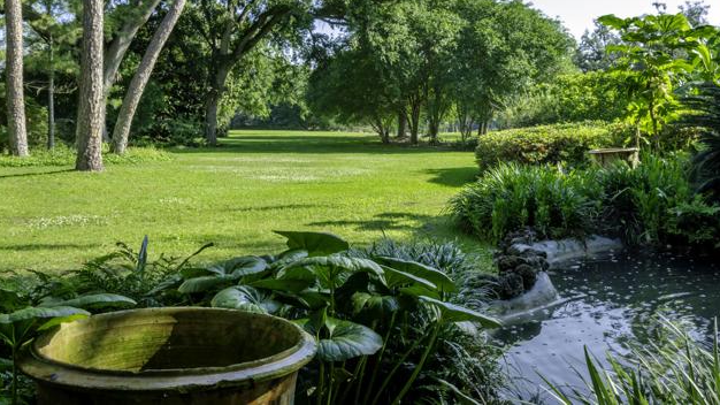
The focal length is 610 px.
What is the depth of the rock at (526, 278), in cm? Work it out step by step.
Edge pixels: (518, 265), (531, 288)
Actual span ≈ 21.4 cm
Apparent span = √((531 - 518)² + (288 - 265)²) = 26 px
Distance from the camera = focal length · actual span / apparent span = 610 · 21.4 / 26 = 502.1 cm
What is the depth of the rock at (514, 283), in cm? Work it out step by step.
Edge pixels: (512, 272), (512, 298)
Actual span ≈ 20.3 cm
Apparent span = 298 - 272 = 26 px
Distance from the camera = focal length · actual span / apparent span = 610 · 20.3 / 26 = 476.3 cm
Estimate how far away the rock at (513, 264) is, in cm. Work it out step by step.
Edge pixels: (496, 264), (527, 262)
Actual span ≈ 26.2 cm
Apparent span = √((527 - 496)² + (264 - 262)²) = 31 px
Distance from the camera = focal length · actual span / apparent span = 610 · 26.2 / 31 = 515.5 cm
